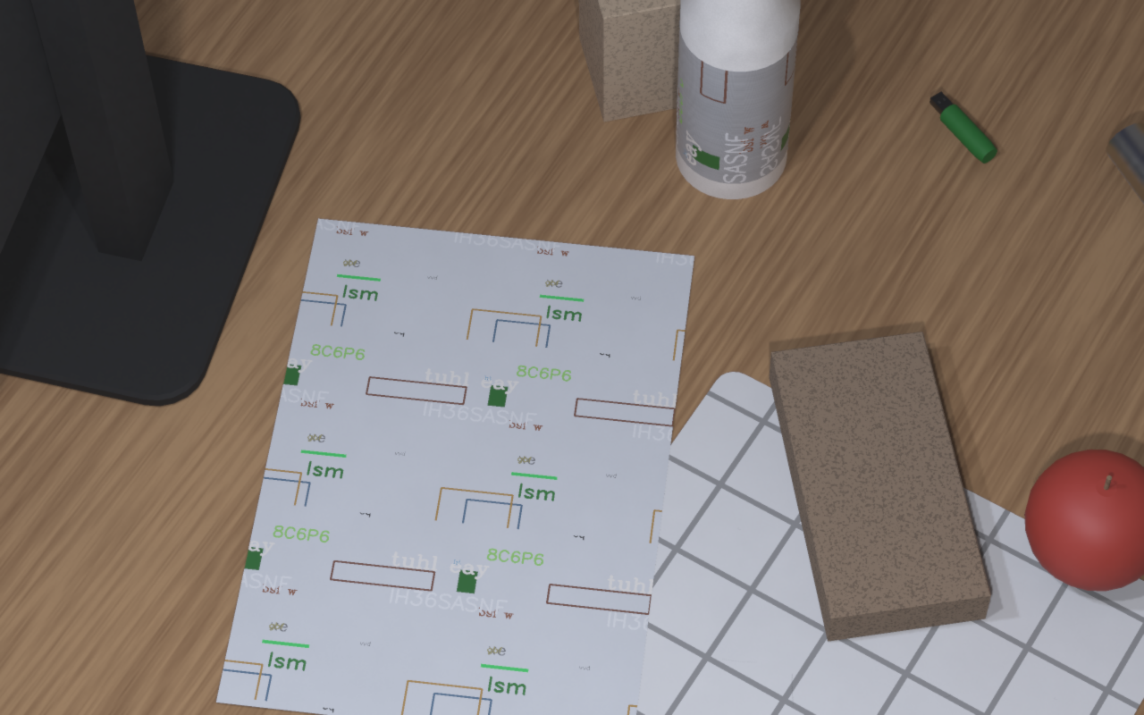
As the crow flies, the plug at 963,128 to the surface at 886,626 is 0.32 meters.
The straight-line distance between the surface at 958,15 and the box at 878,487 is 0.34 meters.
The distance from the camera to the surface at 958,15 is 1.68 meters.
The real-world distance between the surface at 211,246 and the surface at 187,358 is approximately 0.07 meters.
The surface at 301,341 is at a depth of 1.56 meters.
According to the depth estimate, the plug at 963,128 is 1.62 meters from the camera.
